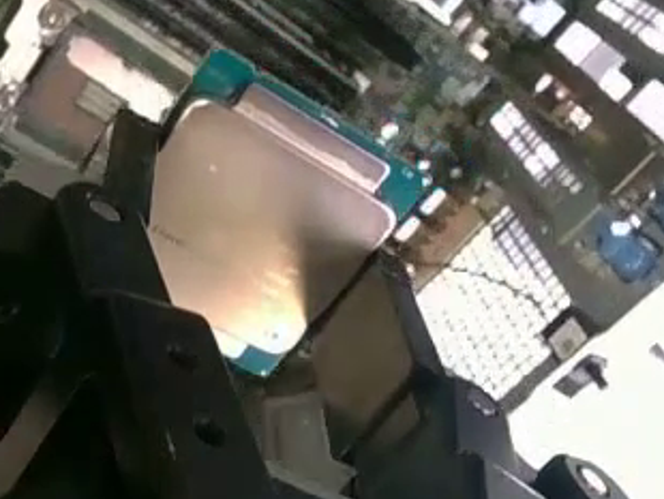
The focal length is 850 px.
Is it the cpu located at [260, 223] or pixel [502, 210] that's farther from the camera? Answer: Out of the cpu located at [260, 223] and pixel [502, 210], the one further from the camera is pixel [502, 210].
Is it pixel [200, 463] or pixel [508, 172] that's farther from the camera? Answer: Out of pixel [200, 463] and pixel [508, 172], the one further from the camera is pixel [508, 172].
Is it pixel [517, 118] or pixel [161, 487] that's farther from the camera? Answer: Out of pixel [517, 118] and pixel [161, 487], the one further from the camera is pixel [517, 118].
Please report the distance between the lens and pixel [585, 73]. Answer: By my estimate, pixel [585, 73] is 34.8 cm from the camera.
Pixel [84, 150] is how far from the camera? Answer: The photo places pixel [84, 150] at a depth of 37.4 cm.
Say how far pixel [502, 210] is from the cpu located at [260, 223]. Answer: Going straight from pixel [502, 210] to the cpu located at [260, 223] covers 24.9 cm.
